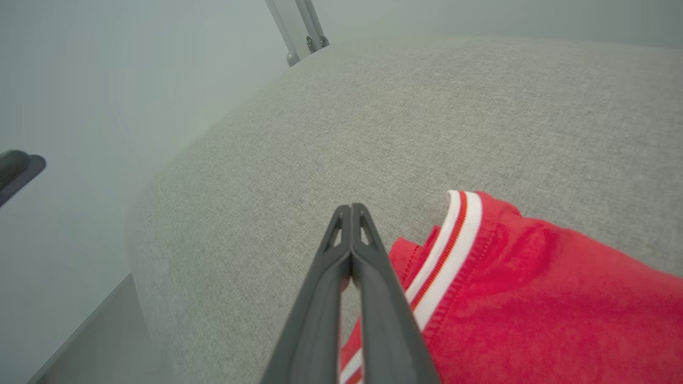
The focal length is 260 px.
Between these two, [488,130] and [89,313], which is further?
[89,313]

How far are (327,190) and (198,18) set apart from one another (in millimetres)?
660

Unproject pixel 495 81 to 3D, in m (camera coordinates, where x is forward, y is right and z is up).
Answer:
(0.221, 0.134, 0.095)

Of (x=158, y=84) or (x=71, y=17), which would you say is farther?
(x=158, y=84)

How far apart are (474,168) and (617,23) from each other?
0.496m

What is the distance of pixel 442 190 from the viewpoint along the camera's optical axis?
0.557 ft

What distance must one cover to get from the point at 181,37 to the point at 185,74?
0.080 meters

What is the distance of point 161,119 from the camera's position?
0.604m

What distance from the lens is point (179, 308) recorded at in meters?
0.204

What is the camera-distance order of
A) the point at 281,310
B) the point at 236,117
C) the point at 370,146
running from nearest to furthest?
the point at 281,310 → the point at 370,146 → the point at 236,117

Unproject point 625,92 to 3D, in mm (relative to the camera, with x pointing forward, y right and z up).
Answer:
(169, 197, 68)

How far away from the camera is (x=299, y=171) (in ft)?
0.781

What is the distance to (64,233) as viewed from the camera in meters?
0.512

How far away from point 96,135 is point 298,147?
528 millimetres

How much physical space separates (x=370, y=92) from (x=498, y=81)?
0.397 feet

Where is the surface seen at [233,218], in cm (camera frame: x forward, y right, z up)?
(23.5, -9.6, -2.4)

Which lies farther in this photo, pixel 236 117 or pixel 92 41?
pixel 92 41

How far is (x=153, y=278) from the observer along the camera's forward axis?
0.242 m

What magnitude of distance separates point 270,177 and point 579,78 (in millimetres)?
267

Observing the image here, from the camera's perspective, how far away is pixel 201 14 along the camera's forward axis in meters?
0.611

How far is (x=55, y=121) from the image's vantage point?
1.519 feet

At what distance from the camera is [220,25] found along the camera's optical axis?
2.140 ft

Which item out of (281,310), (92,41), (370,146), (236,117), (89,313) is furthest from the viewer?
(89,313)
